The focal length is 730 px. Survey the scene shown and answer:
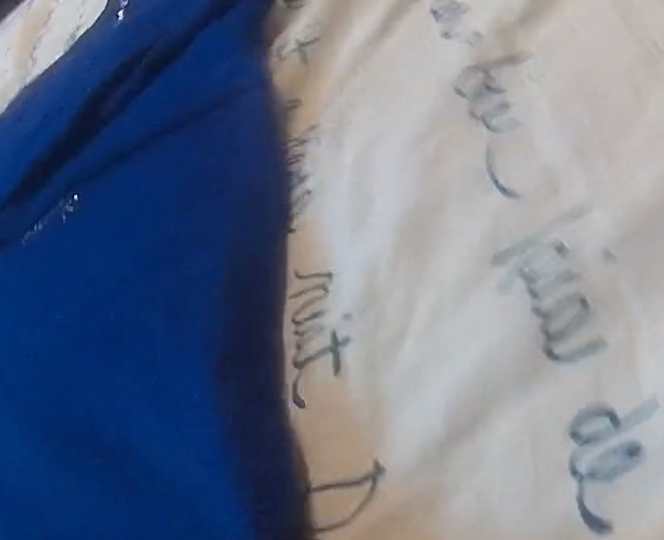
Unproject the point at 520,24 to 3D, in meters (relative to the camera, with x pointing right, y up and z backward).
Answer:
(0.055, 0.073, -0.202)

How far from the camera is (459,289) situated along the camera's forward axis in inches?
6.58

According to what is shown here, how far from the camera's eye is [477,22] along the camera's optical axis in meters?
0.214

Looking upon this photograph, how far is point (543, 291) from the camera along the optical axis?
152 mm

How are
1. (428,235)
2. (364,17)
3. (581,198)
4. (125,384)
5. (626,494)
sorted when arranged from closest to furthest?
(626,494) < (581,198) < (428,235) < (125,384) < (364,17)

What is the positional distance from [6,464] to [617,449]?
0.210m

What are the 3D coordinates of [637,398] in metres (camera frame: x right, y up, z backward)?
(0.057, -0.022, -0.127)

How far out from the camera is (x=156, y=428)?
0.646 feet

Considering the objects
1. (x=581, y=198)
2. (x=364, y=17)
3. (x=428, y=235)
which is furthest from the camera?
(x=364, y=17)

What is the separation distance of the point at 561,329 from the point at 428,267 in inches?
1.62

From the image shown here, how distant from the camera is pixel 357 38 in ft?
0.818

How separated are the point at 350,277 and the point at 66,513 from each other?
111mm

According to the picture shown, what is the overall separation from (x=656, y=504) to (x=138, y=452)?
0.140 metres

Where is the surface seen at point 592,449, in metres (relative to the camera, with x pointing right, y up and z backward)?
(0.049, -0.032, -0.127)

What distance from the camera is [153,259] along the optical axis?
0.247 meters

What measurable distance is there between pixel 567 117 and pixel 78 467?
0.173 m

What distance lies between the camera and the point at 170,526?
168mm

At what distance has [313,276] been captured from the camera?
0.200 m

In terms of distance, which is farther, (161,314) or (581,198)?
(161,314)

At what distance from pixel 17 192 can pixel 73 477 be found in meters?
0.199

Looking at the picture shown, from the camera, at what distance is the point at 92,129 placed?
336 millimetres

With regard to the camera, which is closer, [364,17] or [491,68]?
[491,68]
